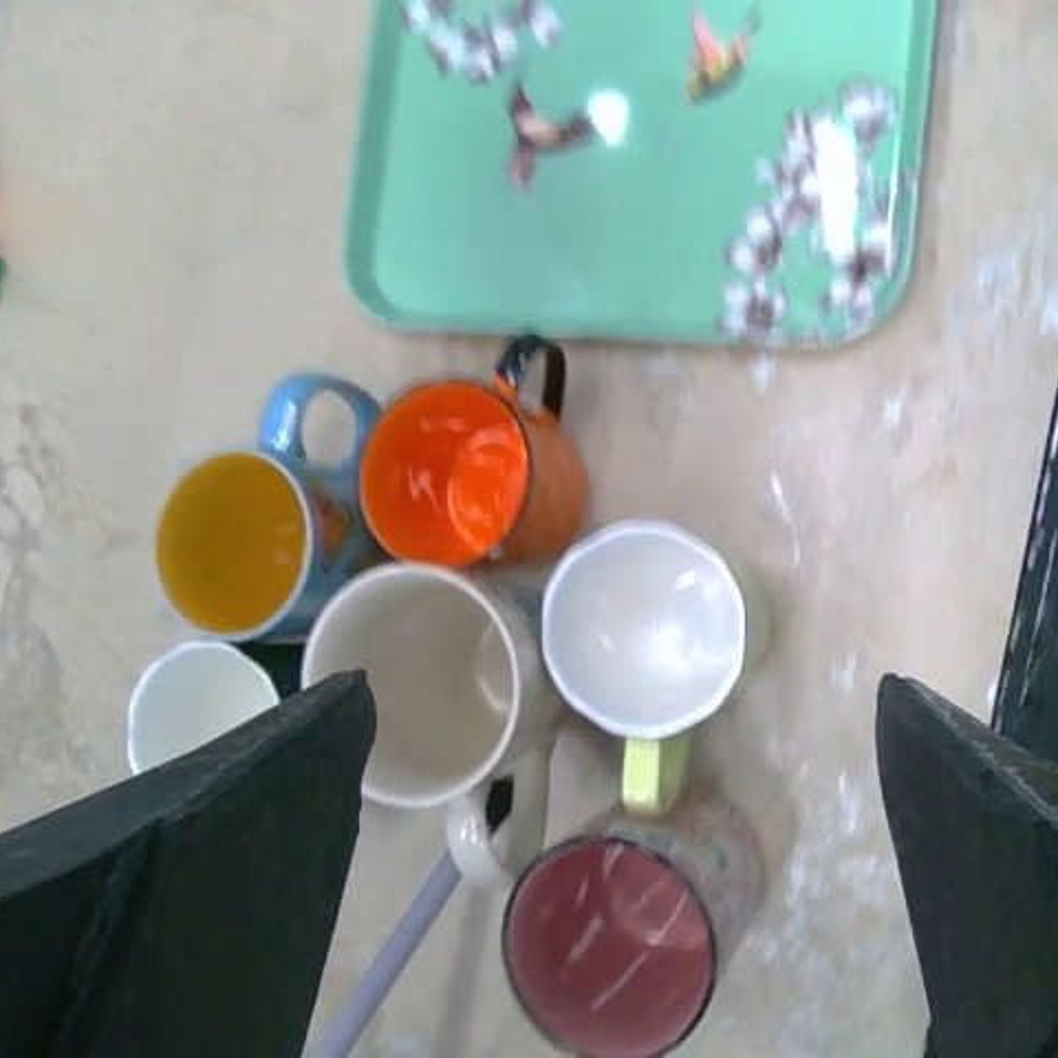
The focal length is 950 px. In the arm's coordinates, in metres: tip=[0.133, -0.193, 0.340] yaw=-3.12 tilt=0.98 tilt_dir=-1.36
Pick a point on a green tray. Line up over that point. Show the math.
Green tray: pixel (688, 210)
Going straight down, the gripper lands at: (831, 662)
Gap right in the picture ≈ -0.069 m
Gap up in the picture ≈ 0.231 m
Picture right, in the arm's axes = (cos(yaw), sin(yaw)) = (cos(-3.12), sin(-3.12)) = (-1.000, -0.022)
Picture up, in the arm's axes = (-sin(yaw), cos(yaw)) = (0.022, -1.000)
Move = gap right × picture right + gap up × picture up = -0.069 × (-1.000, -0.022) + 0.231 × (0.022, -1.000) = (0.074, -0.229) m
Goal = tip + move = (0.133, -0.193) + (0.074, -0.229) = (0.207, -0.422) m
Distance to move = √(0.074² + (-0.229)²) = 0.241 m
Already lined up (within 0.02 m)? 0.241 ≥ 0.02, so no
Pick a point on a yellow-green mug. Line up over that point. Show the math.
Yellow-green mug: pixel (655, 622)
Going straight down, the gripper lands at: (831, 662)
Gap right in the picture ≈ -0.064 m
Gap up in the picture ≈ 0.016 m
Picture right, in the arm's axes = (cos(yaw), sin(yaw)) = (cos(-3.12), sin(-3.12)) = (-1.000, -0.022)
Picture up, in the arm's axes = (-sin(yaw), cos(yaw)) = (0.022, -1.000)
Move = gap right × picture right + gap up × picture up = -0.064 × (-1.000, -0.022) + 0.016 × (0.022, -1.000) = (0.064, -0.015) m
Goal = tip + move = (0.133, -0.193) + (0.064, -0.015) = (0.197, -0.208) m
Distance to move = √(0.064² + (-0.015)²) = 0.066 m
Already lined up (within 0.02 m)? 0.066 ≥ 0.02, so no
